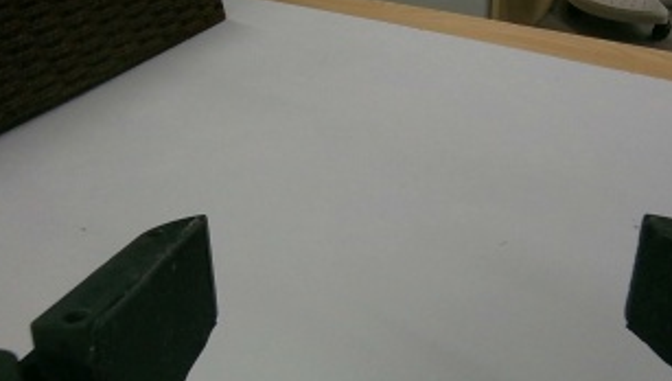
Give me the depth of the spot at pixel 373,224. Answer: About 0.28 m.
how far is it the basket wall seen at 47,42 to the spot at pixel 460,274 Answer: About 0.39 m.
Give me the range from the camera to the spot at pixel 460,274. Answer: About 0.24 m.
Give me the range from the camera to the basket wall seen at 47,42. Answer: About 0.42 m.
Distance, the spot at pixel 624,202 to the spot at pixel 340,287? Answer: About 0.17 m.
